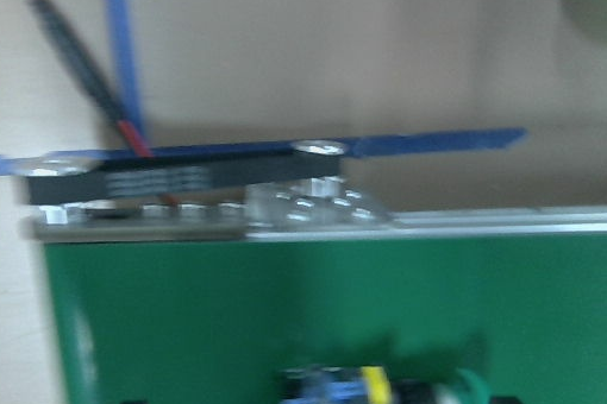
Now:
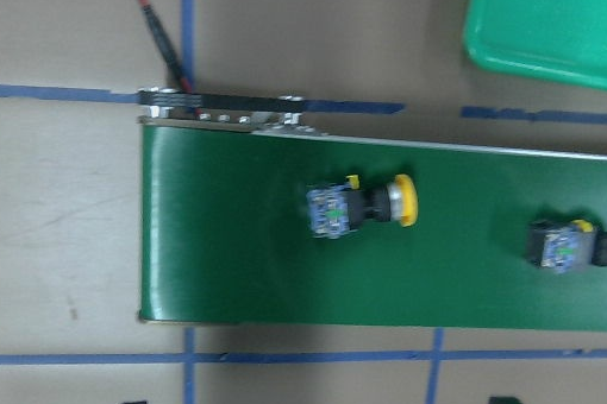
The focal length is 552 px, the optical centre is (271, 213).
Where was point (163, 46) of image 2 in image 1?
[81, 68]
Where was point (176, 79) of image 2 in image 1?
[112, 123]
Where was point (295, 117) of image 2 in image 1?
[328, 183]
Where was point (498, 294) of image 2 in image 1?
out of view
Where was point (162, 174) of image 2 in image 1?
[79, 328]
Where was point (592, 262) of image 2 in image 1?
out of view
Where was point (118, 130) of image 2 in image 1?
[23, 219]
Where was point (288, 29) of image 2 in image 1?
[306, 13]
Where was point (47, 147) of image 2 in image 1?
out of view
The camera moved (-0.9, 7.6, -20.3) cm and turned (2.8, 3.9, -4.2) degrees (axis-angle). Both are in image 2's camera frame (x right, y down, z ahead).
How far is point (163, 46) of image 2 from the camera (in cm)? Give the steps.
Same point in image 1: (81, 68)
Lens distortion: small
Corrected for the turn = (81, 68) rotated by (-2.8, -3.9, 4.2) degrees = (51, 78)
Disparity in x = 51 - 163 = -112 px
Pixels from centre = 51 - 271 = -220 px
Depth = (focal length × move right - pixels from centre × move ahead) / disparity = (552 × (-0.9) - (-220) × (-20.3)) / (-112) = (-496.8 - 4466) / (-112) = -4962.8 / (-112) = 44.3 cm
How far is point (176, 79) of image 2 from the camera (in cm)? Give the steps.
Same point in image 1: (112, 123)
Lens distortion: small
Corrected for the turn = (112, 123) rotated by (-2.8, -3.9, 4.2) degrees = (78, 136)
Disparity in x = 78 - 176 = -98 px
Pixels from centre = 78 - 271 = -193 px
Depth = (focal length × move right - pixels from centre × move ahead) / disparity = (552 × (-0.9) - (-193) × (-20.3)) / (-98) = (-496.8 - 3917.9) / (-98) = -4414.7 / (-98) = 45.0 cm
